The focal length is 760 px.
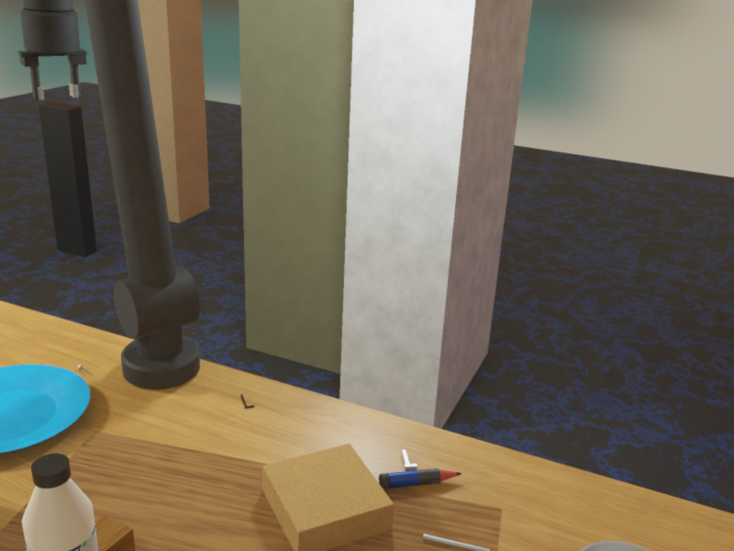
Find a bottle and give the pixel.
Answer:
(58,510)

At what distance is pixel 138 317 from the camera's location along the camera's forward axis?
100.3cm

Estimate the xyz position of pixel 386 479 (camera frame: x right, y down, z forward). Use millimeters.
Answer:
(23, 238, 883)

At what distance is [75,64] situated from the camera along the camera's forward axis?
119.1 cm

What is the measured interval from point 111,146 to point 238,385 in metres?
0.368

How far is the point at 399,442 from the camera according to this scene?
0.976m

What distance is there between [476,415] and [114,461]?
4.808 feet

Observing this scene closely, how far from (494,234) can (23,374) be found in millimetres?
1516

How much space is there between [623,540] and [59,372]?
762 millimetres

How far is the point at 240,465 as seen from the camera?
0.919 metres

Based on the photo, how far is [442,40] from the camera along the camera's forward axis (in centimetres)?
166.7

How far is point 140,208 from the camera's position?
0.991m

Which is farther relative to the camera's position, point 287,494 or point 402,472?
point 402,472

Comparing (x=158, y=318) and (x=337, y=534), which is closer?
(x=337, y=534)

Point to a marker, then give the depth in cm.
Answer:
[415, 477], 88.9 cm

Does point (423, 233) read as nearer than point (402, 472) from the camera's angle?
No

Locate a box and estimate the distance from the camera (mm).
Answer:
[327,499], 818 mm

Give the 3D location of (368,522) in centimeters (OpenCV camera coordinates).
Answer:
(0.1, 26.3, 80.9)

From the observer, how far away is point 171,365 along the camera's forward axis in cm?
105.5

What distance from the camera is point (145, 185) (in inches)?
38.87
